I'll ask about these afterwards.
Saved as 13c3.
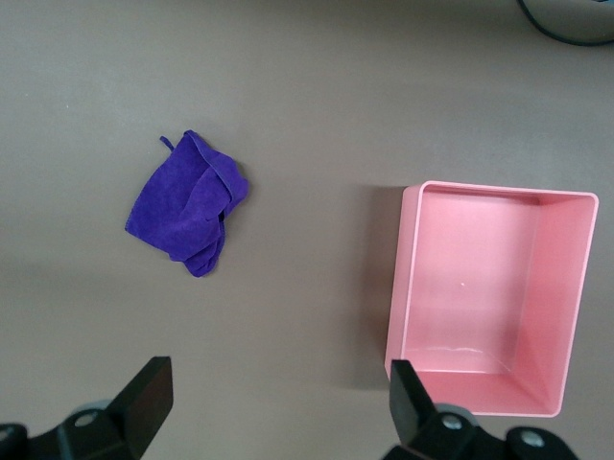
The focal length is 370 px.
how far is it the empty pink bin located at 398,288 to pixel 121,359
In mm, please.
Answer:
roughly 444 mm
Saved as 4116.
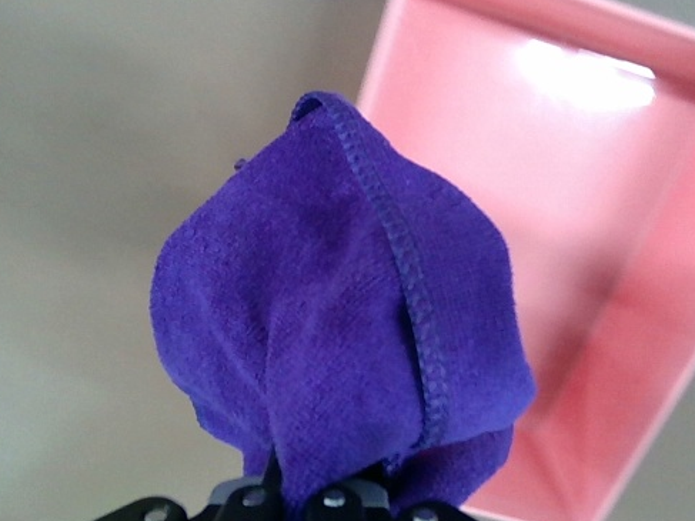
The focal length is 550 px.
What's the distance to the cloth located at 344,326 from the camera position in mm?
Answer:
That's 128 mm.
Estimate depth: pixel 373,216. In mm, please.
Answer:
It's roughly 137 mm from the lens.
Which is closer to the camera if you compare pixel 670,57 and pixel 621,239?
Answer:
Pixel 670,57 is nearer.
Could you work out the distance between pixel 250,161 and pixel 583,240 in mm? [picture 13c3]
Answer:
475 mm
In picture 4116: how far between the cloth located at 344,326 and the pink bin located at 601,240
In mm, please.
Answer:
Around 341 mm, point to point.
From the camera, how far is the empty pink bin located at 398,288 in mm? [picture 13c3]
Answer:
The empty pink bin located at 398,288 sits about 544 mm away.
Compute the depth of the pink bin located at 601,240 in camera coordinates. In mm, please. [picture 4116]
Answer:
I'd say 410 mm.
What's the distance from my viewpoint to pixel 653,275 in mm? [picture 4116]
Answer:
Roughly 389 mm from the viewpoint.
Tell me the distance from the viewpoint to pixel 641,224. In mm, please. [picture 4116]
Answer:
That's 405 mm.
